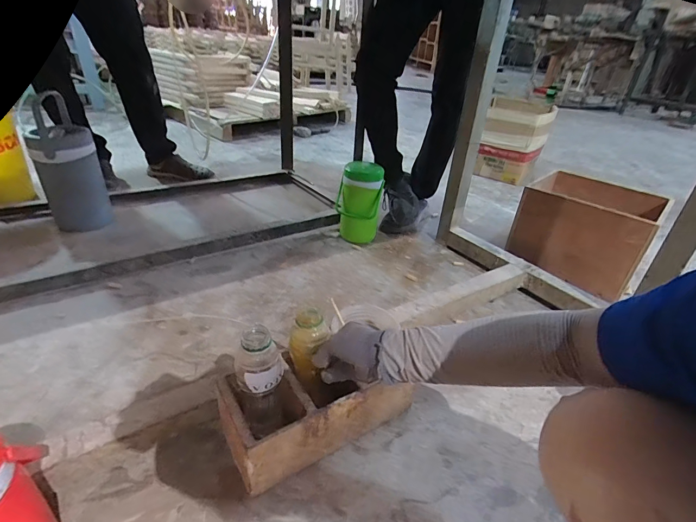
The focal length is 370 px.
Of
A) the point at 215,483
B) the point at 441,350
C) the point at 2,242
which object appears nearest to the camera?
the point at 441,350

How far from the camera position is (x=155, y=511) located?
1.636 feet

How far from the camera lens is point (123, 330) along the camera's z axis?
769 mm

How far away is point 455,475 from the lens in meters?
0.569

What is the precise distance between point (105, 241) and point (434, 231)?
103.2cm

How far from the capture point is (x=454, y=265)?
110.5 cm

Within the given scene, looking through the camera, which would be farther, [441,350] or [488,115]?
[488,115]

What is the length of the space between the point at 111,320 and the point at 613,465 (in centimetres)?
87.3

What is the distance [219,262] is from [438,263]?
62.9 centimetres

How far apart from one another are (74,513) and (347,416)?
37.9 cm

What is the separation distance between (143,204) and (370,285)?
851 millimetres

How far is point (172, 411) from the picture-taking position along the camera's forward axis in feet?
1.844

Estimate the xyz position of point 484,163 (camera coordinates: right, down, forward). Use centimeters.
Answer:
(64.6, -46.3, 175.7)

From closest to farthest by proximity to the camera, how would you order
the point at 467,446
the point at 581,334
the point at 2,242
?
the point at 581,334 < the point at 467,446 < the point at 2,242

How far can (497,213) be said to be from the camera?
57.47 inches

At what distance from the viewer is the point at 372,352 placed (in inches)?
17.04

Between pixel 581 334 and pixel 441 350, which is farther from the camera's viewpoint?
pixel 441 350

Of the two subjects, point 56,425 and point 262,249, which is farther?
point 262,249

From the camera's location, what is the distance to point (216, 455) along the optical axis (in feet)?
1.860

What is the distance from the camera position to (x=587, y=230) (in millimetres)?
958

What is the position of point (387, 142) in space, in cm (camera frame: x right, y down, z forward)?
(13.4, -40.3, 126.8)

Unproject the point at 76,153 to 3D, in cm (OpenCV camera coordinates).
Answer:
(-74.4, -29.5, 101.7)
